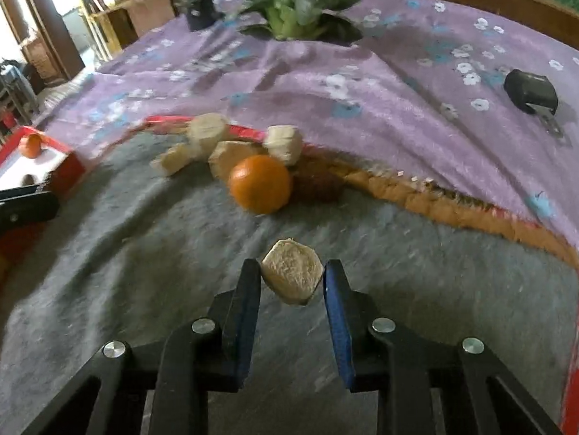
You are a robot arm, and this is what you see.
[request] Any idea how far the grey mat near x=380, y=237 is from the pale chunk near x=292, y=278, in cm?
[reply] 6.2 centimetres
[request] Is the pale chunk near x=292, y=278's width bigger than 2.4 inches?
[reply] nope
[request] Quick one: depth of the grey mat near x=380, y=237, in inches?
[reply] 6.0 inches
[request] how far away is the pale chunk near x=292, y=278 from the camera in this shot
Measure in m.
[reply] 0.113 metres
